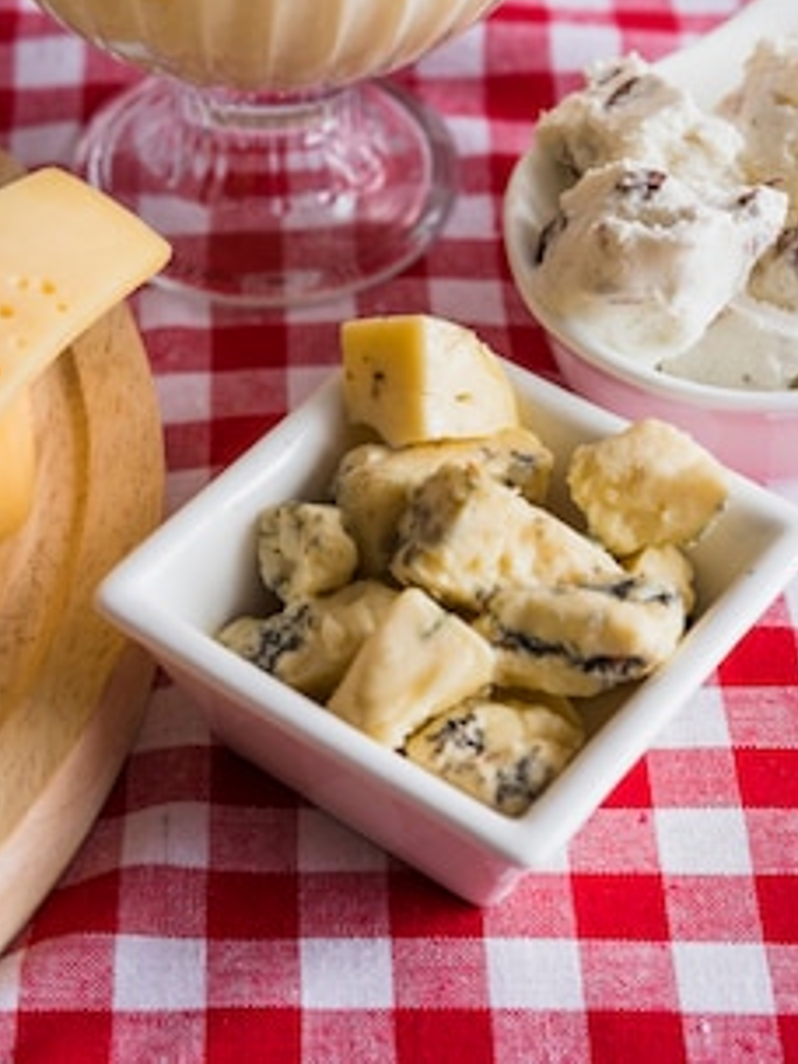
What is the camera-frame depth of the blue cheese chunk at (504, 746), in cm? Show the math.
Edges: (430, 722), (543, 794)
True size across the line of sight ≈ 1.9 cm
Size in pixels = √((543 - 430)² + (794 - 722)²) = 134 px
Focal length ≈ 3660 px
Depth = focal length × true size / size in pixels = 3660 × 1.9 / 134 = 51.9 cm
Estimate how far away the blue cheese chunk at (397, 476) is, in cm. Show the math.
Edges: (344, 522), (538, 437)
True size across the line of sight ≈ 3.2 cm
Size in pixels = √((538 - 344)² + (522 - 437)²) = 212 px
Depth = focal length × true size / size in pixels = 3660 × 3.2 / 212 = 55.2 cm
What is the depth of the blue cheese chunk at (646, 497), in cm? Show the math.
Edges: (566, 488), (728, 488)
True size across the line of sight ≈ 2.4 cm
Size in pixels = 728 - 566 = 162 px
Depth = focal length × true size / size in pixels = 3660 × 2.4 / 162 = 54.2 cm
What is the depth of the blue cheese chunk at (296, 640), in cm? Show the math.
Edges: (374, 580), (299, 693)
True size across the line of sight ≈ 2.0 cm
Size in pixels = √((374 - 299)² + (693 - 580)²) = 136 px
Depth = focal length × true size / size in pixels = 3660 × 2.0 / 136 = 53.8 cm
